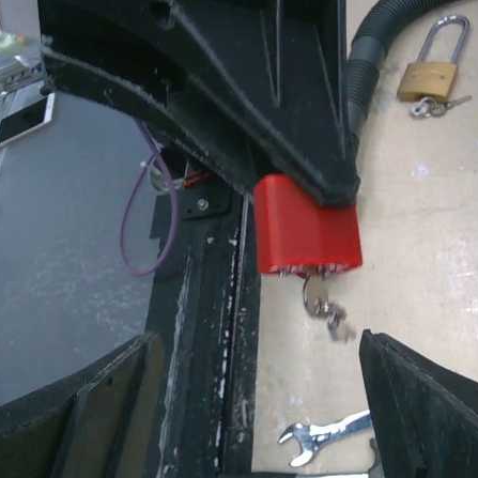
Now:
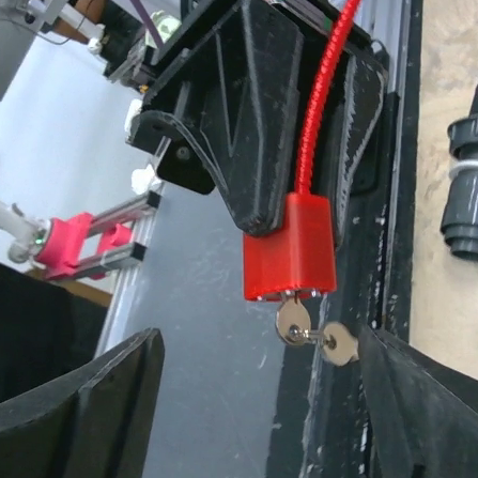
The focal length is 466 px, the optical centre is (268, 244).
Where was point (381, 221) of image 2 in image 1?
[233, 243]
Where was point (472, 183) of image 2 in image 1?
hidden
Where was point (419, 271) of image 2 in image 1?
[266, 287]
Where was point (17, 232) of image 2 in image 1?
out of view
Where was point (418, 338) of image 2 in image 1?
[266, 344]
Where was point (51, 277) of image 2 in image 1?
out of view
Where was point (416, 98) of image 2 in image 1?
hidden
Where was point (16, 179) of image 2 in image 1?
out of view
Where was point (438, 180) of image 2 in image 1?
hidden
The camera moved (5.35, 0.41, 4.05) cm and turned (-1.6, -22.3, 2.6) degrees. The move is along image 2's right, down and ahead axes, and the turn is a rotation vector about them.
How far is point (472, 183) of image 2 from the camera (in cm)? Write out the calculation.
Match in image 1: hidden, so can't triangulate
Depth ≈ 36.7 cm
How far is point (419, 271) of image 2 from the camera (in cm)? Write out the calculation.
Match in image 1: (266, 287)
Lens distortion: small
Without the rotation = (266, 287) rotated by (1.6, 22.3, -2.6) degrees = (458, 272)
Parallax in x = 458 - 419 = 39 px
Pixels from centre = 458 - 268 = 190 px
Depth = (focal length · move right - pixels from centre · move ahead) / parallax = (466 · 5.35 - 190 · 4.05) / 39 = (2493.1 - 769.5) / 39 = 1723.6 / 39 = 44.2 cm
